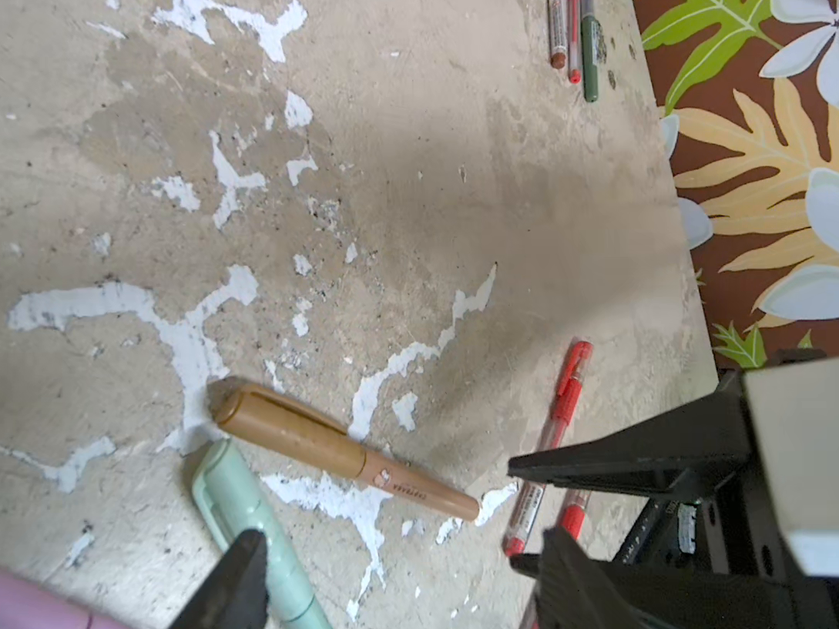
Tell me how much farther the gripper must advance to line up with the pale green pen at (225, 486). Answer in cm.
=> Looks like 4.7 cm.
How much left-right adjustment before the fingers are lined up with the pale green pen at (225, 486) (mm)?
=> Looks like 53 mm left.
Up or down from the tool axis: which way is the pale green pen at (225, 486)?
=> The gripper should go down.
